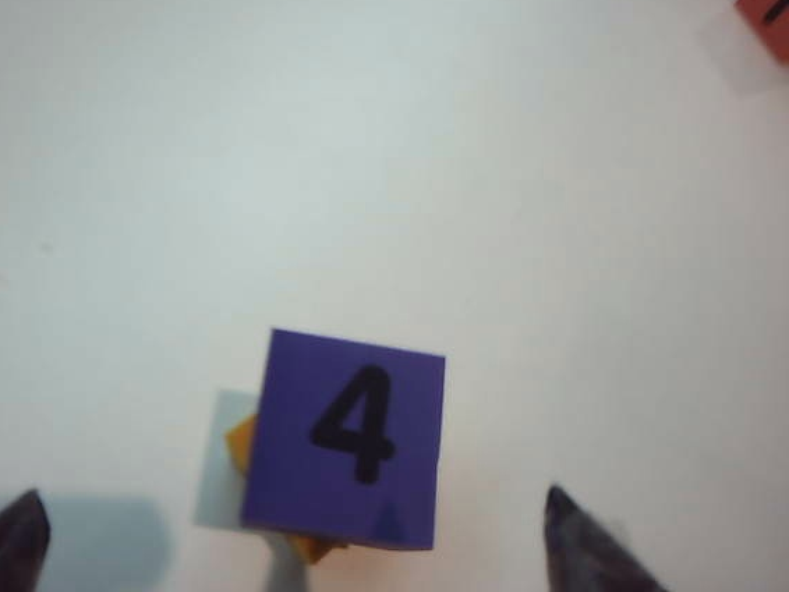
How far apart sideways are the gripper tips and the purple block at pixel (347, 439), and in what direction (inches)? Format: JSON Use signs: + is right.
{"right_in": 0.3}

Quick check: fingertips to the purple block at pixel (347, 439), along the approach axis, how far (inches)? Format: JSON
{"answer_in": 2.4}

